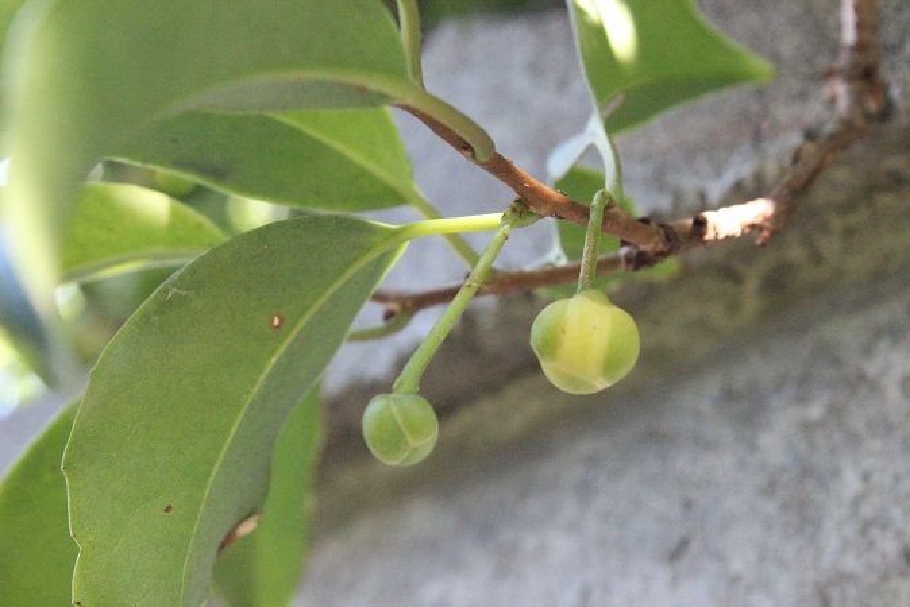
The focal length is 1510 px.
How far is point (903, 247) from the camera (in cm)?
21.2
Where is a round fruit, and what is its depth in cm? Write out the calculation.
Pixel: (585, 343)
Edges: (531, 337), (639, 347)
Span in pixels = sqrt((639 - 531)^2 + (347 - 337)^2) = 108 px
Physical span ≈ 1.0 cm
Depth = focal length * physical span / span in pixels = 1510 * 1.0 / 108 = 14.0 cm
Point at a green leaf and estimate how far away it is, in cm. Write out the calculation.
Pixel: (288, 157)
Edges: (115, 151), (409, 167)
Span in pixels = sqrt((409 - 115)^2 + (167 - 151)^2) = 294 px
Physical span ≈ 3.5 cm
Depth = focal length * physical span / span in pixels = 1510 * 3.5 / 294 = 18.0 cm
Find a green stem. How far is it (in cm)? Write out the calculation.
Pixel: (457, 305)
Edges: (400, 393), (520, 207)
Span in pixels = sqrt((520 - 400)^2 + (393 - 207)^2) = 221 px
Physical span ≈ 2.2 cm
Depth = focal length * physical span / span in pixels = 1510 * 2.2 / 221 = 15.0 cm
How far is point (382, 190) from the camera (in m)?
0.187
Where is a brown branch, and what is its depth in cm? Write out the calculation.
Pixel: (550, 194)
Edges: (401, 108), (666, 248)
Span in pixels = sqrt((666 - 401)^2 + (248 - 108)^2) = 300 px
Physical span ≈ 3.0 cm
Depth = focal length * physical span / span in pixels = 1510 * 3.0 / 300 = 15.1 cm
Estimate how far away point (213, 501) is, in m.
0.157
